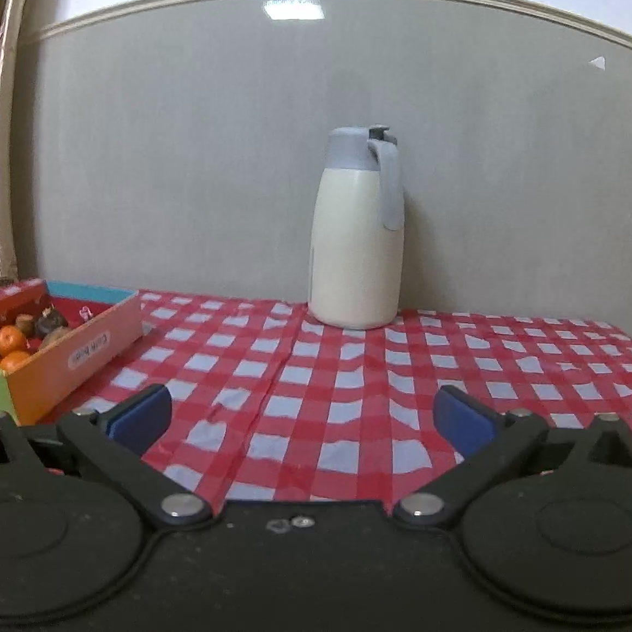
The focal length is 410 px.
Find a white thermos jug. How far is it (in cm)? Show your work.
Pixel: (355, 233)
Edge pixels: (353, 329), (362, 127)
Apparent size = sqrt((362 - 353)**2 + (329 - 127)**2) = 202 px
Physical size ~ 26.4 cm
Distance = focal length * physical size / apparent size = 410 * 26.4 / 202 = 53.6 cm
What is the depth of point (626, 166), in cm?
53.3
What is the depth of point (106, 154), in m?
0.68
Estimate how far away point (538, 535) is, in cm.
4.4
